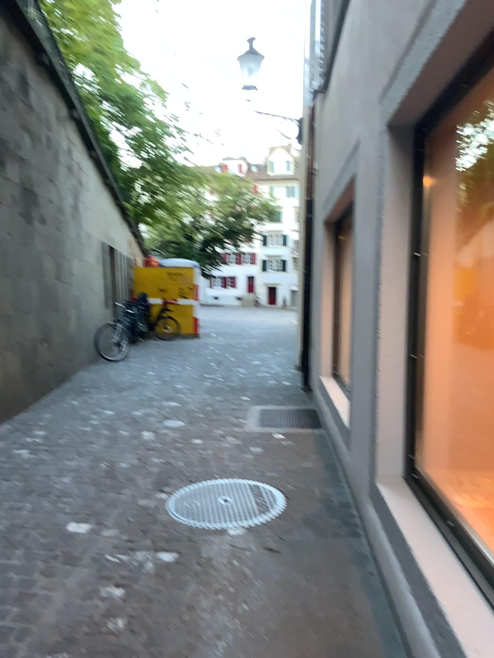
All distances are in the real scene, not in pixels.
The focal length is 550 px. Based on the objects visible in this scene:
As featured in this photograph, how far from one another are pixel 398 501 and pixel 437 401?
52cm

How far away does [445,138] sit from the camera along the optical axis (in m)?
2.56

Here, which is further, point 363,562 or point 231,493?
point 231,493

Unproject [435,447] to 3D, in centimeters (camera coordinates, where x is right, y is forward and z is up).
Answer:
(91, 264, -61)

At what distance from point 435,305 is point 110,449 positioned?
2865 millimetres

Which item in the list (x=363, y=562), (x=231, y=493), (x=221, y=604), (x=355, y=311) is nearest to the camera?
(x=221, y=604)

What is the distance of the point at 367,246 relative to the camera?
115 inches

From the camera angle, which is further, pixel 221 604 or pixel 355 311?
pixel 355 311

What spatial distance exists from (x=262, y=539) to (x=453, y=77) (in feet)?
7.57

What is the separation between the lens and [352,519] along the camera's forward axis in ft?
9.94

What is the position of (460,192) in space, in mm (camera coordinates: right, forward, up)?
(1001, 2553, 603)

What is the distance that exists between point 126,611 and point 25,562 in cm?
67

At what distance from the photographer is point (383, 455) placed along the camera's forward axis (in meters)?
2.68

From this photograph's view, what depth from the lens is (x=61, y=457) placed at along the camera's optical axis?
4.11 m

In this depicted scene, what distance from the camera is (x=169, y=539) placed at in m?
2.84

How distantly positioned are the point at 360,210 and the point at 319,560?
192 centimetres

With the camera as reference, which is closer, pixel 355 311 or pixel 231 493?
pixel 355 311

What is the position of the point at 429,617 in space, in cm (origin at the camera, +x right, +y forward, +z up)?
(57, 171, -92)

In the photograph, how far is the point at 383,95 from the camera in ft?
8.36

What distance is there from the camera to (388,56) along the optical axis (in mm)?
2459

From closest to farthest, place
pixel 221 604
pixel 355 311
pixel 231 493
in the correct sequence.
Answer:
pixel 221 604
pixel 355 311
pixel 231 493

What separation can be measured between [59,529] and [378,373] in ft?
6.14

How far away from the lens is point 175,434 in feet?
16.0
